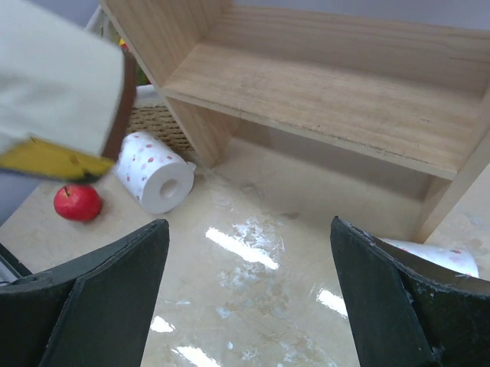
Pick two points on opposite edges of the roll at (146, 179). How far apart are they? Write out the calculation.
True size ≈ 10.4 cm
Endpoints: (134, 197), (169, 148)
Size in pixels = √((169 − 134)² + (197 − 148)²) = 60 px
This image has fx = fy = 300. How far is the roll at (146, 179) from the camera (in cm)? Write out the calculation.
Distance from the camera = focal length × true size ÷ size in pixels = 300 × 10.4 ÷ 60 = 52.0 cm
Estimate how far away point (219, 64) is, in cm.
41.6
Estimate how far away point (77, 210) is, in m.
0.563
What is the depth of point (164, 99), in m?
0.444
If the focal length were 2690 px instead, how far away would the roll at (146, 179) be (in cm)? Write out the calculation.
Distance from the camera = focal length × true size ÷ size in pixels = 2690 × 10.4 ÷ 60 = 466.3 cm
